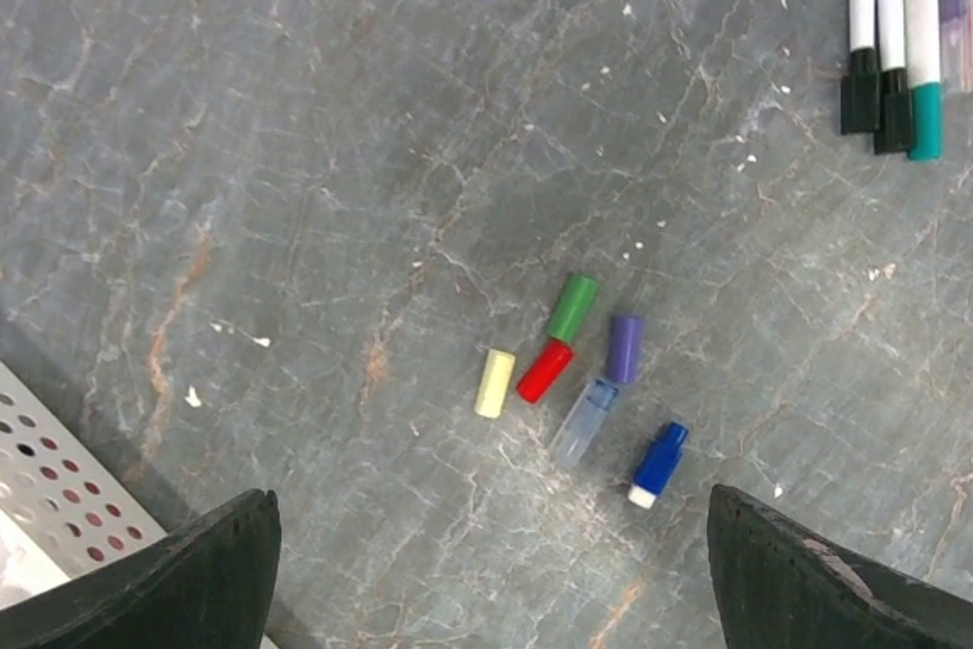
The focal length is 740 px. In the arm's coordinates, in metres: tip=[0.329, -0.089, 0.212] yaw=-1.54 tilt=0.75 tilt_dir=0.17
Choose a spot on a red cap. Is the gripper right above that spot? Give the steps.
Red cap: at (555, 356)
Going straight down, the gripper lands at: (548, 391)
Error right in the picture ~ 0.003 m
Error up in the picture ~ 0.016 m
Picture right, in the arm's axes = (cos(yaw), sin(yaw)) = (cos(-1.54), sin(-1.54)) = (0.031, -1.000)
Picture up, in the arm's axes = (-sin(yaw), cos(yaw)) = (1.000, 0.031)
Move = error right * picture right + error up * picture up = 0.003 * (0.031, -1.000) + 0.016 * (1.000, 0.031) = (0.016, -0.003) m
Goal = tip + move = (0.329, -0.089) + (0.016, -0.003) = (0.345, -0.092) m
Distance to move = sqrt(0.016**2 + (-0.003)**2) = 0.016 m
Lined up (within 0.02 m)? 0.016 < 0.02, so yes
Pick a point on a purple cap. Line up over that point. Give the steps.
Purple cap: at (624, 343)
Going straight down, the gripper lands at: (548, 391)
Error right in the picture ~ 0.035 m
Error up in the picture ~ 0.022 m
Picture right, in the arm's axes = (cos(yaw), sin(yaw)) = (cos(-1.54), sin(-1.54)) = (0.031, -1.000)
Picture up, in the arm's axes = (-sin(yaw), cos(yaw)) = (1.000, 0.031)
Move = error right * picture right + error up * picture up = 0.035 * (0.031, -1.000) + 0.022 * (1.000, 0.031) = (0.023, -0.034) m
Goal = tip + move = (0.329, -0.089) + (0.023, -0.034) = (0.352, -0.123) m
Distance to move = sqrt(0.023**2 + (-0.034)**2) = 0.041 m
Lined up already (within 0.02 m)? 0.041 >= 0.02, so no
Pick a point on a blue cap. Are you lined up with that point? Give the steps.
Blue cap: at (665, 453)
Going straight down, the gripper lands at: (548, 391)
Error right in the picture ~ 0.054 m
Error up in the picture ~ -0.028 m
Picture right, in the arm's axes = (cos(yaw), sin(yaw)) = (cos(-1.54), sin(-1.54)) = (0.031, -1.000)
Picture up, in the arm's axes = (-sin(yaw), cos(yaw)) = (1.000, 0.031)
Move = error right * picture right + error up * picture up = 0.054 * (0.031, -1.000) + (-0.028) * (1.000, 0.031) = (-0.026, -0.055) m
Goal = tip + move = (0.329, -0.089) + (-0.026, -0.055) = (0.303, -0.144) m
Distance to move = sqrt((-0.026)**2 + (-0.055)**2) = 0.061 m
Lined up (within 0.02 m)? 0.061 >= 0.02, so no
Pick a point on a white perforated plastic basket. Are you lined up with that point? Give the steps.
White perforated plastic basket: at (77, 524)
Going straight down, the gripper lands at: (548, 391)
Error right in the picture ~ -0.208 m
Error up in the picture ~ -0.058 m
Picture right, in the arm's axes = (cos(yaw), sin(yaw)) = (cos(-1.54), sin(-1.54)) = (0.031, -1.000)
Picture up, in the arm's axes = (-sin(yaw), cos(yaw)) = (1.000, 0.031)
Move = error right * picture right + error up * picture up = -0.208 * (0.031, -1.000) + (-0.058) * (1.000, 0.031) = (-0.064, 0.206) m
Goal = tip + move = (0.329, -0.089) + (-0.064, 0.206) = (0.265, 0.117) m
Distance to move = sqrt((-0.064)**2 + 0.206**2) = 0.216 m
Lined up (within 0.02 m)? 0.216 >= 0.02, so no
